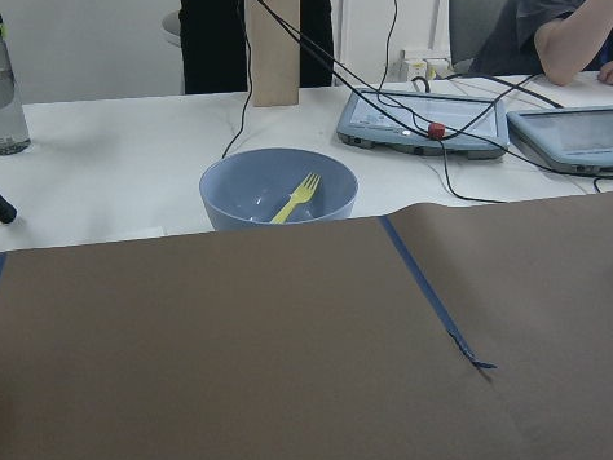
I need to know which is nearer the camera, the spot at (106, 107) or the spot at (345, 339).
The spot at (345, 339).

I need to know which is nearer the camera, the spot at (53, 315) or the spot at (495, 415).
The spot at (495, 415).

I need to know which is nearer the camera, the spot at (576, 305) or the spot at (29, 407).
The spot at (29, 407).

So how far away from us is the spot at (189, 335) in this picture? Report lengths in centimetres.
About 50.6 cm.

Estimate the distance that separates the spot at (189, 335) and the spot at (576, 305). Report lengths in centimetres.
About 34.9 cm.

